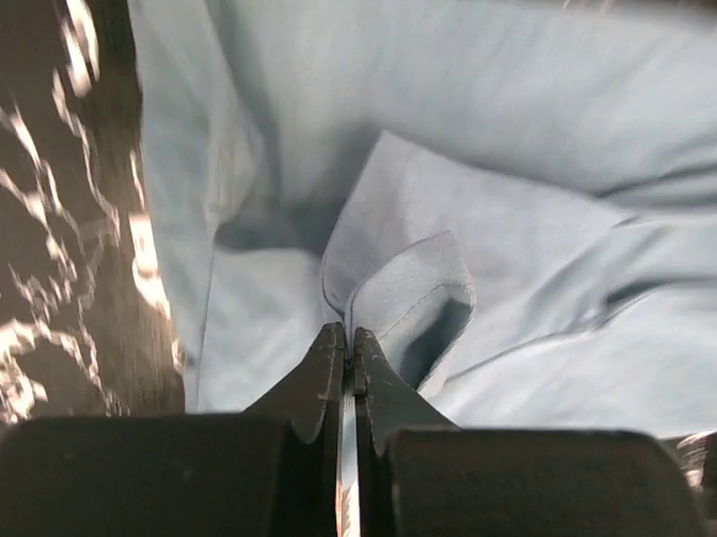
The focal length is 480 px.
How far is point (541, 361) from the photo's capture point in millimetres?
281

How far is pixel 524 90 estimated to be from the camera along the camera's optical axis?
23.6 centimetres

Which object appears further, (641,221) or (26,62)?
(641,221)

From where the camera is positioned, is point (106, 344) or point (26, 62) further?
point (106, 344)

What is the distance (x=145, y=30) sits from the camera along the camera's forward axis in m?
0.213

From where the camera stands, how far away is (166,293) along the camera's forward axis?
0.247 meters

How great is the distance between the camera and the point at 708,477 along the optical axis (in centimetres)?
33.3

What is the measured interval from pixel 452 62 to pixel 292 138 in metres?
0.085

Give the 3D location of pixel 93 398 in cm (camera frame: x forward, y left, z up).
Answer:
(25.7, 14.4, -7.1)

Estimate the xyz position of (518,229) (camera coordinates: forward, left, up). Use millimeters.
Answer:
(253, -84, 20)

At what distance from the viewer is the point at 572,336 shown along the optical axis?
275 millimetres

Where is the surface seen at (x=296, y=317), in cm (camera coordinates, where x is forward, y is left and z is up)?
(25.2, 3.3, -2.6)

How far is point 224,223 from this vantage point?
0.790 feet

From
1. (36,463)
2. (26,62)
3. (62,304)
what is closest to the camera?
(36,463)

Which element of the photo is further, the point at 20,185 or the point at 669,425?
the point at 669,425

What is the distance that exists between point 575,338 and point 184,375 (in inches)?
8.75

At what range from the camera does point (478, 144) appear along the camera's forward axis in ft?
0.792

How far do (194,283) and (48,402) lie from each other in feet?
0.342

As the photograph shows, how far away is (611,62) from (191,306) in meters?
0.246

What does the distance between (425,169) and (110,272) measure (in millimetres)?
166

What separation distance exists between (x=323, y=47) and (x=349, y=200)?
7.1 centimetres

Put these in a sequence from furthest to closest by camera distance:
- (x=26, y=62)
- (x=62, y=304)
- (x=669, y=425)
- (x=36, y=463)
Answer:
1. (x=669, y=425)
2. (x=62, y=304)
3. (x=26, y=62)
4. (x=36, y=463)

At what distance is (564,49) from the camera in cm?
23.4
